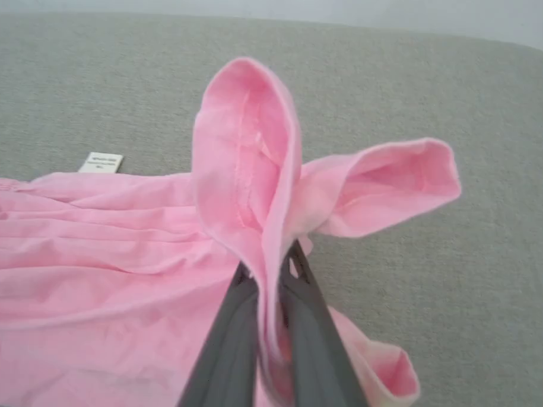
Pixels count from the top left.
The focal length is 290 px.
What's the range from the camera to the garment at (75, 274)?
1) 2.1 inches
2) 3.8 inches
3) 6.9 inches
3
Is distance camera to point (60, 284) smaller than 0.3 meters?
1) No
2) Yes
2
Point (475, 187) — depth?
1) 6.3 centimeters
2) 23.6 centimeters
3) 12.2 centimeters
2
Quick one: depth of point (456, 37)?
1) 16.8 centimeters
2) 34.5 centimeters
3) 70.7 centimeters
2
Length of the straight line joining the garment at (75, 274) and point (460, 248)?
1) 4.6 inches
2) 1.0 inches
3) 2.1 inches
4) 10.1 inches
4
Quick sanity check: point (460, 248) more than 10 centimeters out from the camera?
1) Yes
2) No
1
